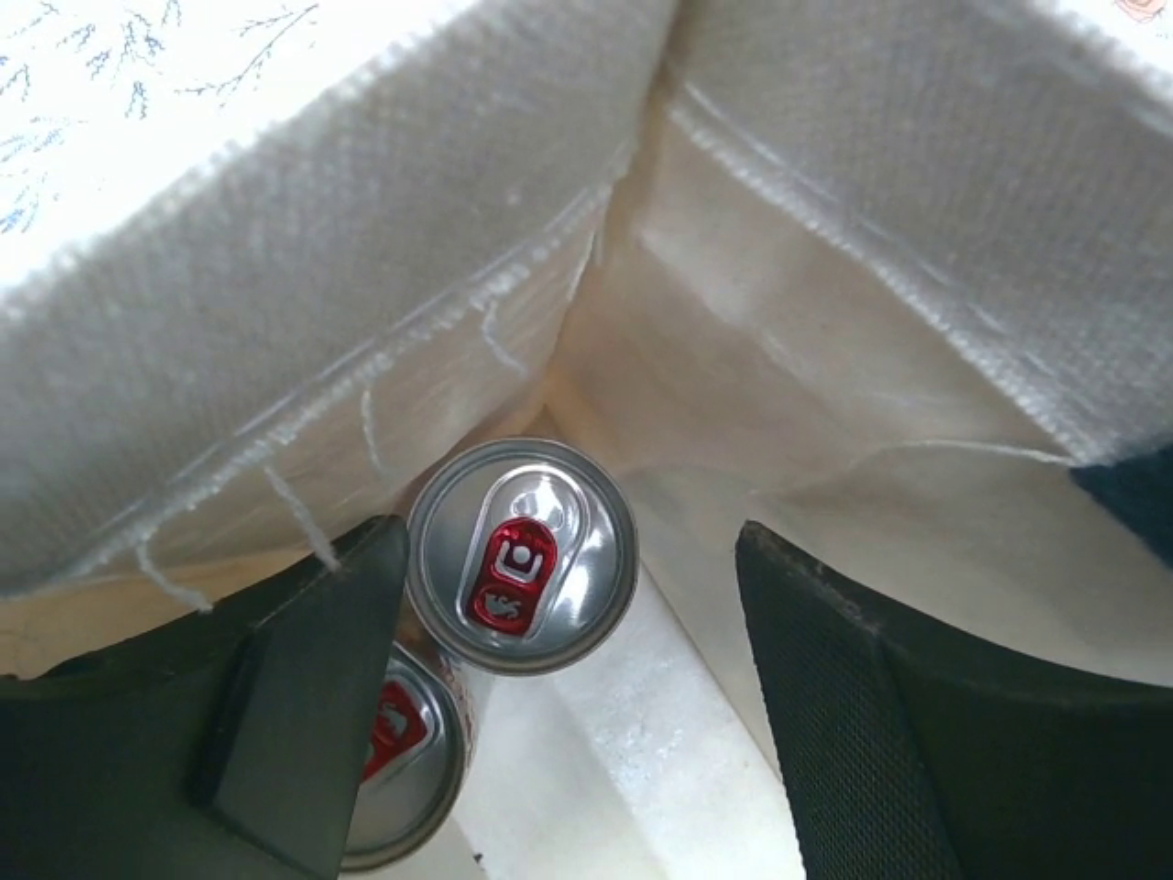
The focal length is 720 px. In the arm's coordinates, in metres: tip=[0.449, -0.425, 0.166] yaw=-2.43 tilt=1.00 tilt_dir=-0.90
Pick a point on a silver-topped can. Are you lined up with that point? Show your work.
Silver-topped can: at (523, 567)
Spot straight below the gripper: (564, 533)
Error right in the image: about -0.009 m
Error up in the image: about -0.007 m
Image right, in the arm's axes = (cos(yaw), sin(yaw)) = (cos(-2.43), sin(-2.43)) = (-0.757, -0.653)
Image up, in the arm's axes = (-sin(yaw), cos(yaw)) = (0.653, -0.757)
Move = error right * image right + error up * image up = -0.009 * (-0.757, -0.653) + (-0.007) * (0.653, -0.757) = (0.002, 0.011) m
Goal = tip + move = (0.449, -0.425) + (0.002, 0.011) = (0.451, -0.414) m
Distance to move = sqrt(0.002^2 + 0.011^2) = 0.011 m
Lined up (within 0.02 m)? 0.011 < 0.02, so yes
